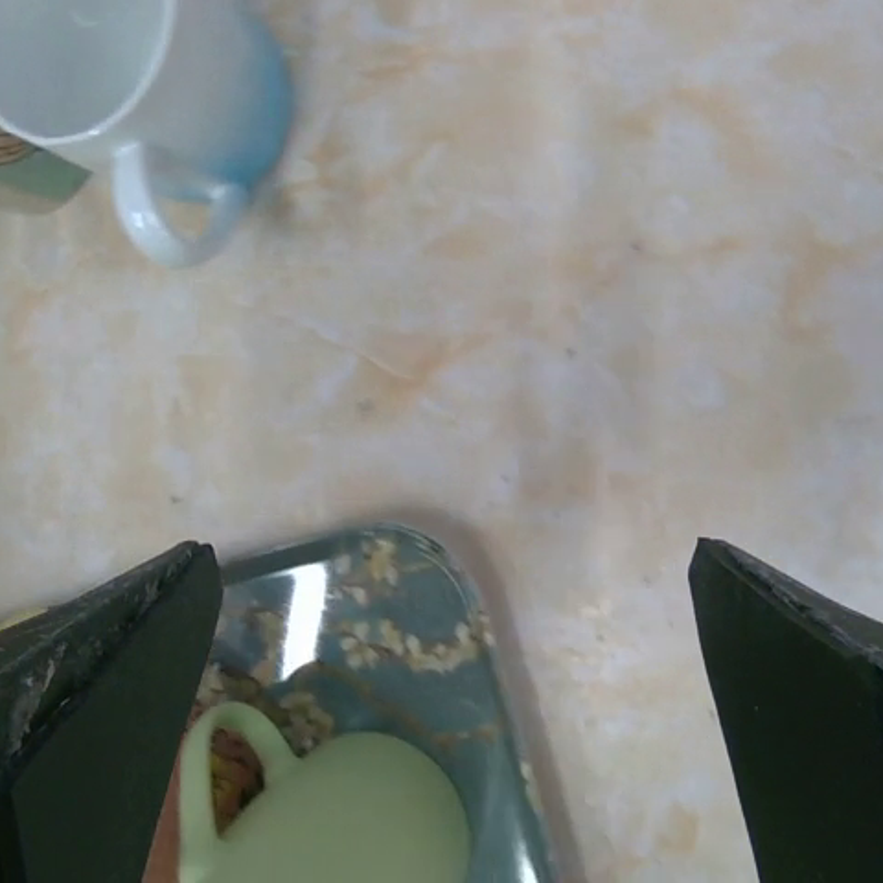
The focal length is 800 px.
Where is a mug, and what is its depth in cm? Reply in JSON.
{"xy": [92, 83], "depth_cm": 31.6}
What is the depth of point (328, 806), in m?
0.274
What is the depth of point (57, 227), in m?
0.373
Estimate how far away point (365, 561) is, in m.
0.327
